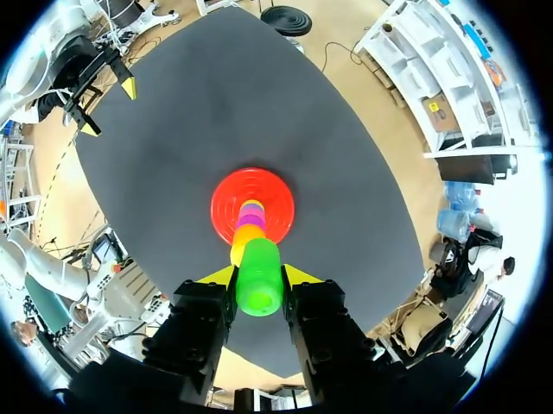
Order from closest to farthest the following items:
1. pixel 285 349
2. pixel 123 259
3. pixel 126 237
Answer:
pixel 126 237
pixel 285 349
pixel 123 259

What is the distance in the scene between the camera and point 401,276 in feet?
1.385

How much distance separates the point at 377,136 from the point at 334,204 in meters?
1.121

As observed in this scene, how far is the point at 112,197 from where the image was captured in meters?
0.357

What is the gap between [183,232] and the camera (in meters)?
0.379

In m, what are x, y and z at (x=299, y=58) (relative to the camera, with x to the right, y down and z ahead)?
(0.082, -0.354, 0.343)

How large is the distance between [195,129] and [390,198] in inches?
19.55

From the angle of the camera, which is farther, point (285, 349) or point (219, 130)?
point (285, 349)

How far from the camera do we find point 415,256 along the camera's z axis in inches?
16.46

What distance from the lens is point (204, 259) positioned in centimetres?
38.8

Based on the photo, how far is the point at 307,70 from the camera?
1.143ft

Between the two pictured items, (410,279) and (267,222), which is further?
(410,279)

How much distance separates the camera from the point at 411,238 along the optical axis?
1.343 ft

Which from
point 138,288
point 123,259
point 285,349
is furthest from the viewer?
point 123,259

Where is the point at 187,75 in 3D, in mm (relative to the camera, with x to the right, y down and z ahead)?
(-189, -305, 334)

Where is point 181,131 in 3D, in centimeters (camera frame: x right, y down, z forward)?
(-18.8, -15.5, 35.3)

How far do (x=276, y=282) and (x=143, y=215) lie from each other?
402 millimetres

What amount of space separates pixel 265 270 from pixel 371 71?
67.26 inches

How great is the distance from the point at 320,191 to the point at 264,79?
0.283 metres

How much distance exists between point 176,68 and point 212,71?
0.104m

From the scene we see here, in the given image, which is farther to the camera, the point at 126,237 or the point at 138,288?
the point at 138,288

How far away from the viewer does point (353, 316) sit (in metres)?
0.423

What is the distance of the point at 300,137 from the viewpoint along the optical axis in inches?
14.51
